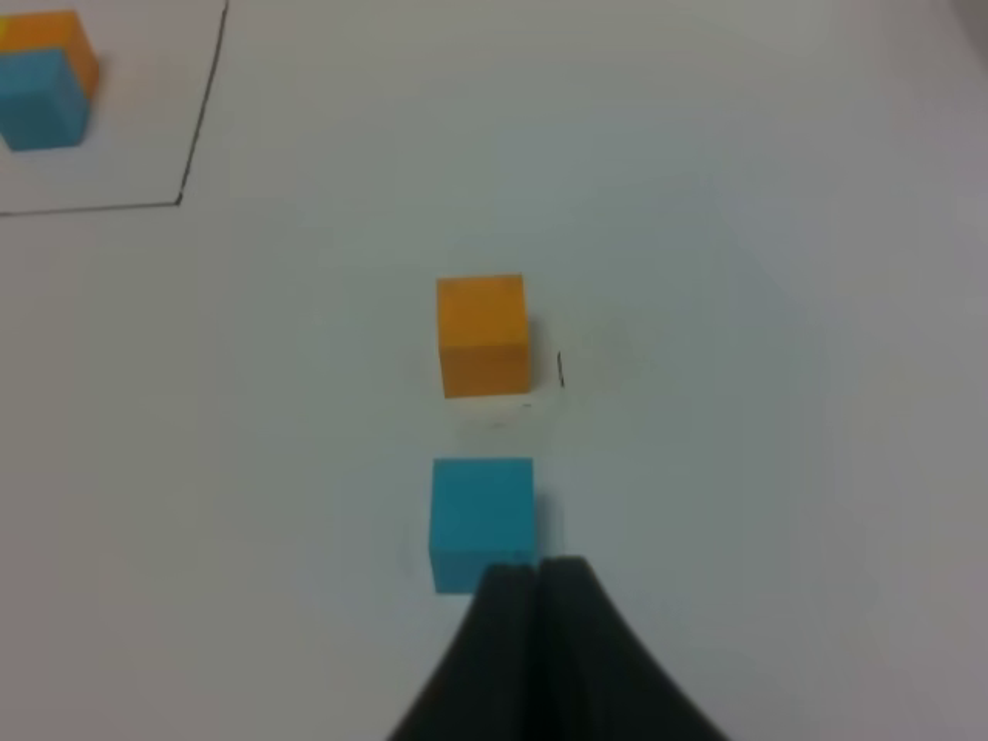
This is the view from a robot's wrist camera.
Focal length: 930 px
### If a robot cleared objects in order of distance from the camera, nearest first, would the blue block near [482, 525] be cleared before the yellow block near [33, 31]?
Yes

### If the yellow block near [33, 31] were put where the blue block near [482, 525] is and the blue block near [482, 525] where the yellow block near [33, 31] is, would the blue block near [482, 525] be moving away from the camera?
Yes

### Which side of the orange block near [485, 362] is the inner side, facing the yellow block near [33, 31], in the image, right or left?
Left

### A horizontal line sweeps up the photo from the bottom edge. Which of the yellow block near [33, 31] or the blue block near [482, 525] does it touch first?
The blue block

